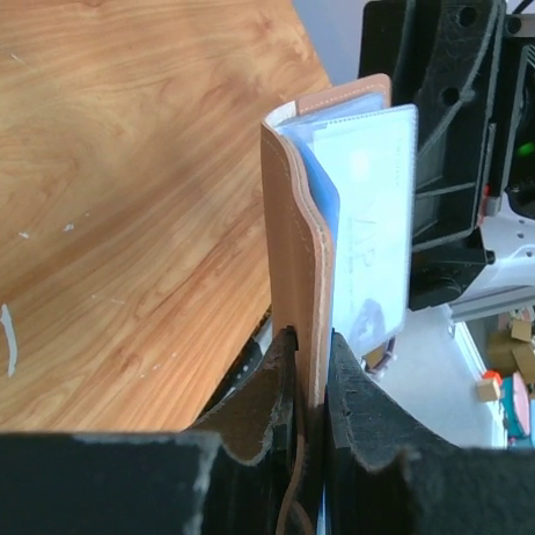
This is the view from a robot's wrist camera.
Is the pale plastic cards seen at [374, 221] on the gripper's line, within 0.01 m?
No
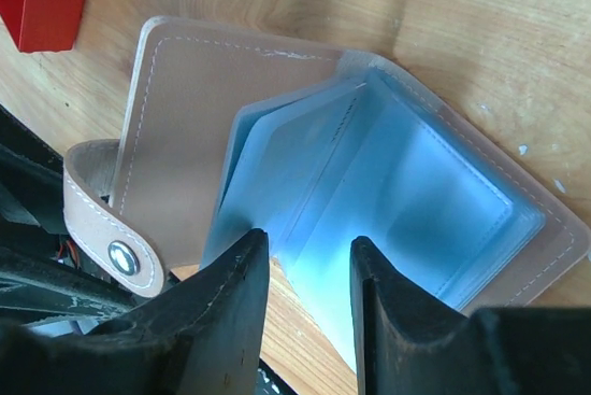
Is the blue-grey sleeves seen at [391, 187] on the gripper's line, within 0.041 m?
Yes
